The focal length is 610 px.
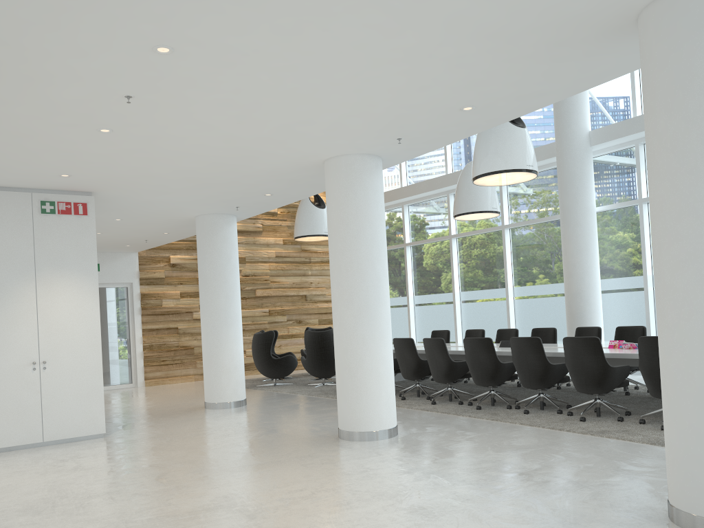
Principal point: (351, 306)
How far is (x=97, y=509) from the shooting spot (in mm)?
4583

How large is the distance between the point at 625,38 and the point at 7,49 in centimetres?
396

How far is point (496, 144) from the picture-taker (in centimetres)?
793

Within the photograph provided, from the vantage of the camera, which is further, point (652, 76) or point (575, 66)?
point (575, 66)

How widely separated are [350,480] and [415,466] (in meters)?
0.67

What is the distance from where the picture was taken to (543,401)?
25.4ft

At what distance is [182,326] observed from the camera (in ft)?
47.7

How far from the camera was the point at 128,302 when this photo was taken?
1398 cm

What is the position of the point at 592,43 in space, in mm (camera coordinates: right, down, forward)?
(1629, -1780, 4132)

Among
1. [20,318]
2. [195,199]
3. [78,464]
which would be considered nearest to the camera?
[78,464]

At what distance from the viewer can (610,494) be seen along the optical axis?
4.27 meters

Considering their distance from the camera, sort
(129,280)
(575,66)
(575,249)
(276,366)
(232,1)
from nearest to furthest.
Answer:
(232,1) < (575,66) < (575,249) < (276,366) < (129,280)

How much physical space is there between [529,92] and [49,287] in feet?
19.2

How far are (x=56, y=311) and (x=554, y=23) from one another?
6.32 m

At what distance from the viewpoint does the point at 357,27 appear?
3.72m

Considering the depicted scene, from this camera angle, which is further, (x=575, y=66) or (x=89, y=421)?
(x=89, y=421)

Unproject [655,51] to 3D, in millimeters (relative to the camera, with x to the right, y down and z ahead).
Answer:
(1787, -1501, 3589)

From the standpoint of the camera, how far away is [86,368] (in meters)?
7.58

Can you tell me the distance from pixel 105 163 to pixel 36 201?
4.99 ft

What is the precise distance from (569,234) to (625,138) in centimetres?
193

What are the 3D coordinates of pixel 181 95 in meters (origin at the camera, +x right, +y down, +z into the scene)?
(-1.31, -1.61, 4.66)

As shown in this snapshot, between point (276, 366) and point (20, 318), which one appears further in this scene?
point (276, 366)

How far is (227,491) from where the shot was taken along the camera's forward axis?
16.0ft
